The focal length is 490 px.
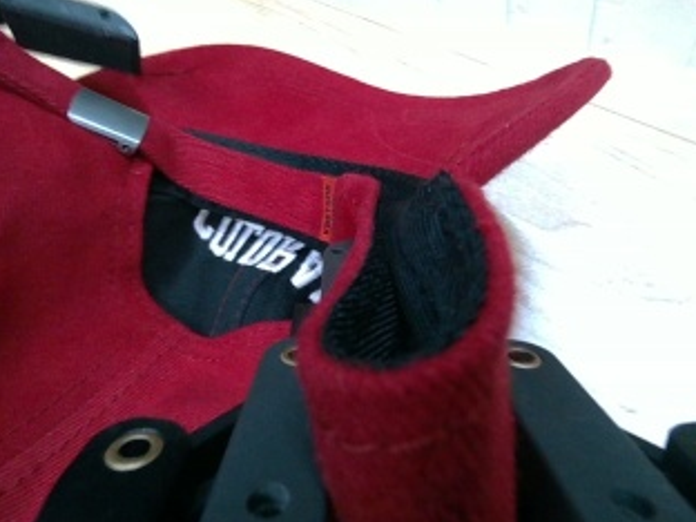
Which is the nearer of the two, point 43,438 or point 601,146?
point 43,438

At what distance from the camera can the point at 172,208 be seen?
225 mm

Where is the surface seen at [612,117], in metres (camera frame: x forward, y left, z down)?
(0.225, -0.123, -0.067)

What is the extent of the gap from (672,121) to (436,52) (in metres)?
0.121

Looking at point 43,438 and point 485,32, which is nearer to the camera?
point 43,438

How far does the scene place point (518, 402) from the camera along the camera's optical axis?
0.068 m

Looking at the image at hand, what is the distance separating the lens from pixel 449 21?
0.263 meters

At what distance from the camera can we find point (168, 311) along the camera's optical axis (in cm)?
20.7

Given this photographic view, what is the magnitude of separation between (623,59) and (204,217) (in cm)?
19.5

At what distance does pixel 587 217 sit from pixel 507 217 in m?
0.033

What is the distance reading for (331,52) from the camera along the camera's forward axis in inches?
11.22

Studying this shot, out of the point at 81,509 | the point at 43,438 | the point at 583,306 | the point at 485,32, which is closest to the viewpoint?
the point at 81,509

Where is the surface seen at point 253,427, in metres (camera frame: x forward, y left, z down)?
(0.064, 0.013, 0.022)

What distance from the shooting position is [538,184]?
0.218m

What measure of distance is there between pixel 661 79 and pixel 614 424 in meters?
0.192

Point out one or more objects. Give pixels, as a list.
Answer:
- small metal buckle [108, 119]

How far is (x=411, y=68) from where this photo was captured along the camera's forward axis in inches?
10.48

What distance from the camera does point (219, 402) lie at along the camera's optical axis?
0.180 metres
